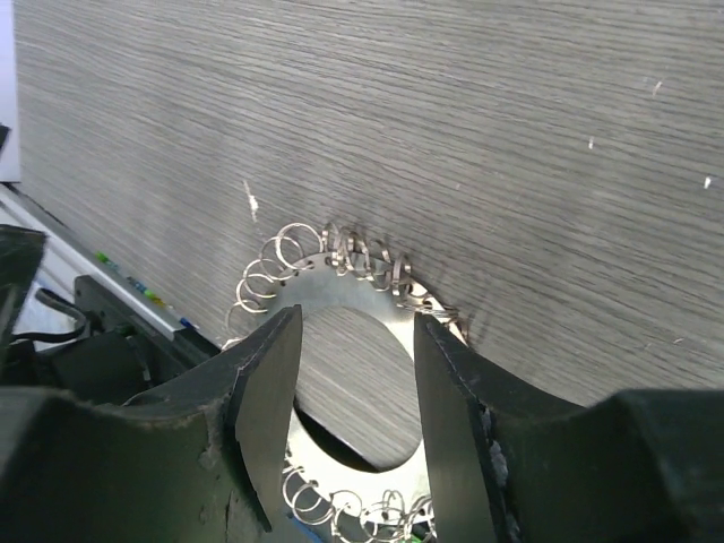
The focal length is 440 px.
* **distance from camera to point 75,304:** 38 cm
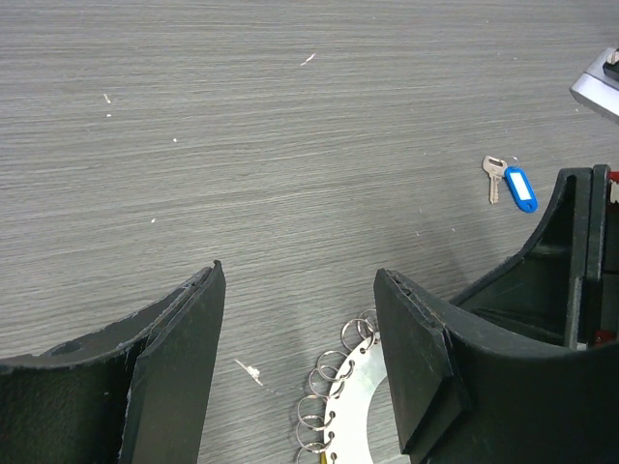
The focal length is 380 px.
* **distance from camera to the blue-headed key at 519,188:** 35 cm
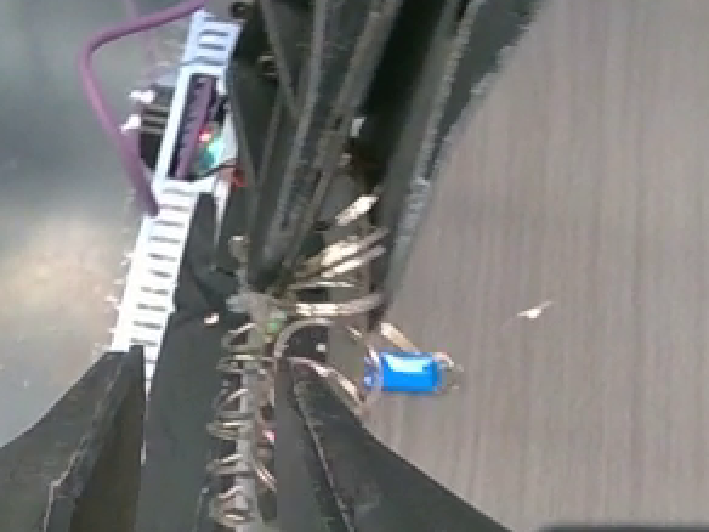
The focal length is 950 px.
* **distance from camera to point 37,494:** 9 cm
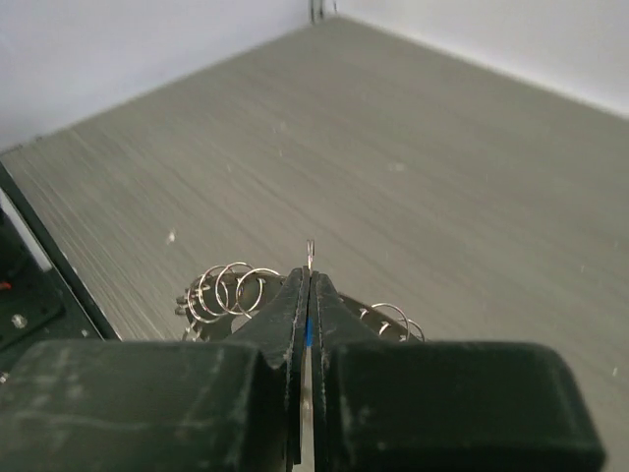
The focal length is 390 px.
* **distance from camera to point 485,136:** 54 cm
